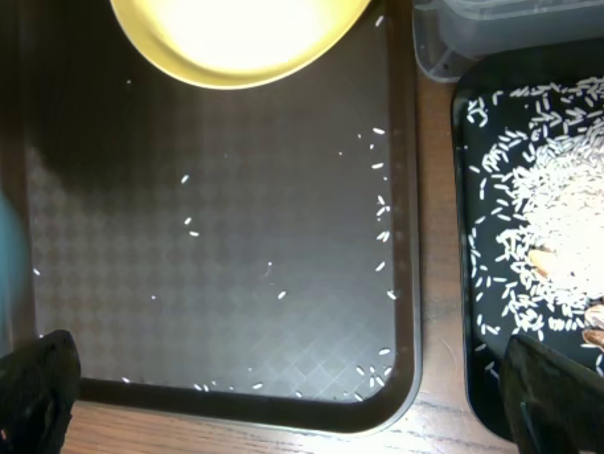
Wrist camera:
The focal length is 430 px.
Relative to the gripper, how far over to the left or right is the black tray near (165, 302), in cm? Format: JSON Positive means right.
Answer:
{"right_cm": -8.3}
Along the line the hand is pointing, how far ahead of the fingertips does the black tray near (165, 302) lie, in cm? Format: JSON
Answer:
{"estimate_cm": 17.2}
